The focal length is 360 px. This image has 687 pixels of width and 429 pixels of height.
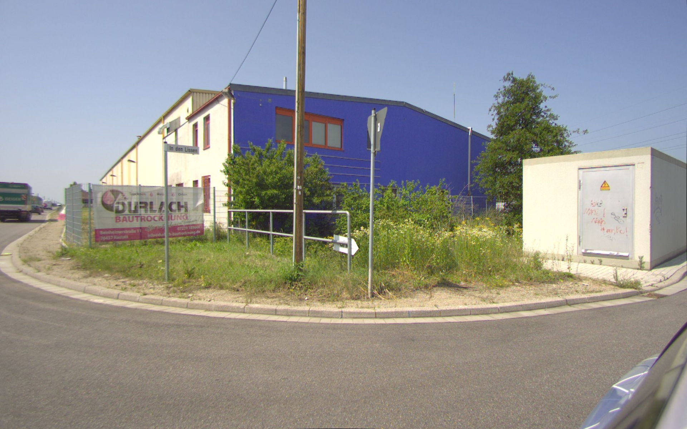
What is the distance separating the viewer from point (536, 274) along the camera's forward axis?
24.5 feet

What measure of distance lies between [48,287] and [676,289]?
1236cm

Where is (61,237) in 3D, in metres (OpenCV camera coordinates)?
(-12.79, 1.20, 16.34)

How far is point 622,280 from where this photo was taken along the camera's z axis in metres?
7.17

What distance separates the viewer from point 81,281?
6994 millimetres

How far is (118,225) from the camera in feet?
37.8

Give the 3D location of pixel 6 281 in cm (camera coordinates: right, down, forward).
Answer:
(-679, 141, 725)

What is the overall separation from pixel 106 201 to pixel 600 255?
1443 cm

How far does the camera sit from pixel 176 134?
23.8 m

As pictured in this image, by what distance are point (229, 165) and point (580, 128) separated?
20.4 m

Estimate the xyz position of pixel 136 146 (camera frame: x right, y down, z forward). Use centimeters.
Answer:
(-2256, -685, 3959)

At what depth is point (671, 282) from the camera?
7514mm

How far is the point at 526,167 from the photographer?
1071 cm

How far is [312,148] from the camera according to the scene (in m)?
17.9

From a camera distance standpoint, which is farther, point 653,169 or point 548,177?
point 548,177

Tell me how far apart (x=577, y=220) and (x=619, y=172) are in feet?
4.93

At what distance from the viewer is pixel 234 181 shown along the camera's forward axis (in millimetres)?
14393

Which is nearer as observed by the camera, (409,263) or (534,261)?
(409,263)

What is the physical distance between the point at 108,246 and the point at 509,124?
22594mm

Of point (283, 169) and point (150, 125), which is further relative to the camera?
point (150, 125)

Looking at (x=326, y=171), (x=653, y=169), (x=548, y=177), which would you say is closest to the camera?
(x=653, y=169)

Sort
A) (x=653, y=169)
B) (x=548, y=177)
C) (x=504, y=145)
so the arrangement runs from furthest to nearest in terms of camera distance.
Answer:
(x=504, y=145)
(x=548, y=177)
(x=653, y=169)

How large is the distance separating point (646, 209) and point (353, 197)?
948 cm
